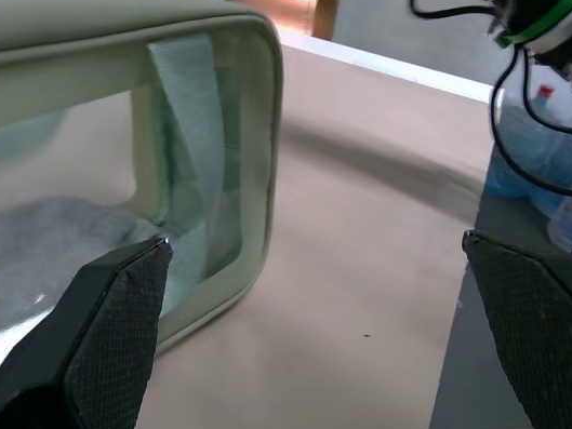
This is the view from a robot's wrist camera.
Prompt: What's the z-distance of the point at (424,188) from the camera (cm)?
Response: 38.7 centimetres

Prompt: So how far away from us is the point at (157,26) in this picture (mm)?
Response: 151 millimetres

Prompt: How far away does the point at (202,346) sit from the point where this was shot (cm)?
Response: 22.1 centimetres

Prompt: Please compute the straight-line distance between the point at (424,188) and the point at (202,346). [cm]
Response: 25.5 centimetres

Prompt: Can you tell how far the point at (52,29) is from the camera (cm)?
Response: 12.6 centimetres

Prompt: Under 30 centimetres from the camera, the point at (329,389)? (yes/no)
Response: yes

